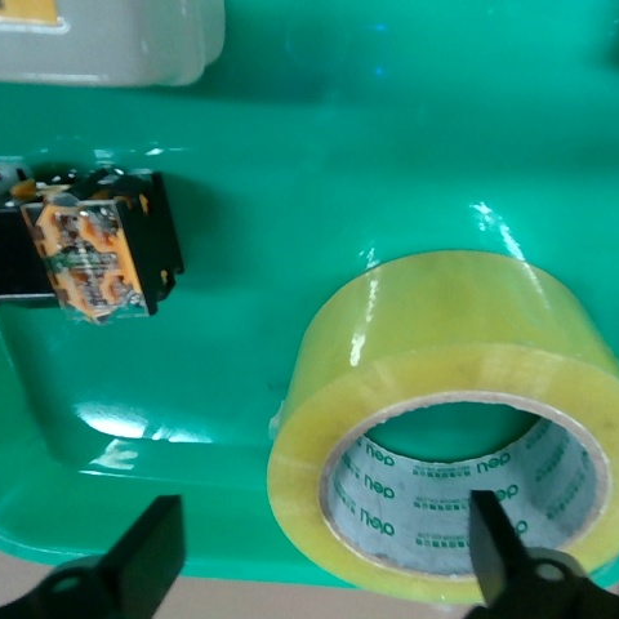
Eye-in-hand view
gripper-frame offset to the green tray at column 337, row 147:
Right by 0 in / up by 4 in / back by 1 in.
finger-to-tape at column 440, row 328 gap:
3 in.
